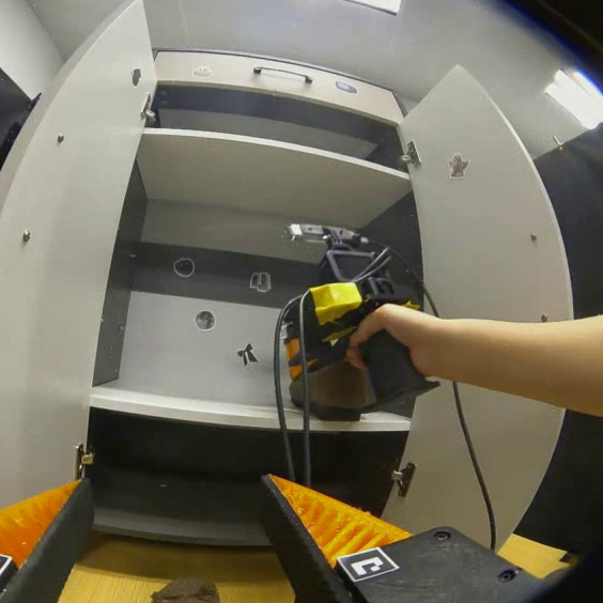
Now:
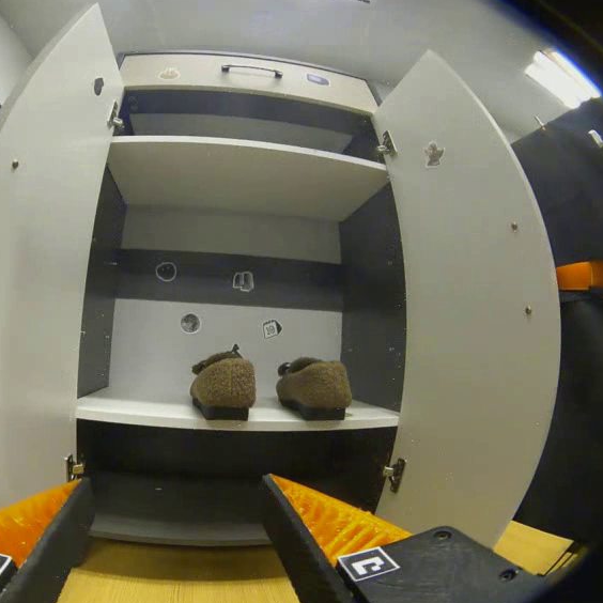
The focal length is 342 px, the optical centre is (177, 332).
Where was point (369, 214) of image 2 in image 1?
[389, 221]
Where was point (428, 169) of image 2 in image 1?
[451, 180]
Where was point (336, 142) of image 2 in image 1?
[361, 149]
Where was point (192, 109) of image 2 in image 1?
[231, 111]
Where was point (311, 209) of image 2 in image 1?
[335, 210]
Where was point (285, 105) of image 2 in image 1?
[314, 110]
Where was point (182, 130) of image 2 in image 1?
[218, 130]
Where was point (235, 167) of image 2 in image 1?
[270, 166]
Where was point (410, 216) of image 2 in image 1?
[425, 219]
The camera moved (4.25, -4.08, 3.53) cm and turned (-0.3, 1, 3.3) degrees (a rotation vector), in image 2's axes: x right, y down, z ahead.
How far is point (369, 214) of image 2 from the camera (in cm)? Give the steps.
In image 1: (389, 221)
Lens distortion: too large to triangulate
Estimated depth ≈ 54.6 cm
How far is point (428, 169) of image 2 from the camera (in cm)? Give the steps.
In image 1: (451, 180)
Lens distortion: too large to triangulate
Estimated depth ≈ 33.0 cm
